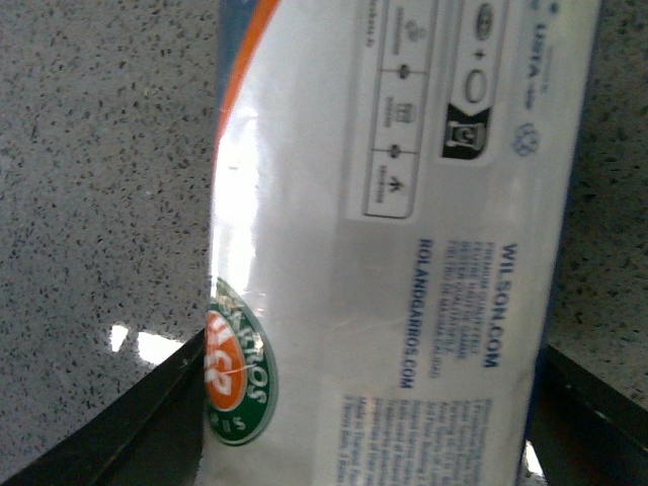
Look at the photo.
Q1. What is the range offset of the surface at (117, 126) behind the surface at (315, 218)?
A1. 3.4 inches

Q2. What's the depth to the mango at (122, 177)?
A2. not in this picture

Q3. Find a round logo and give the pixel.
A3. (241, 375)

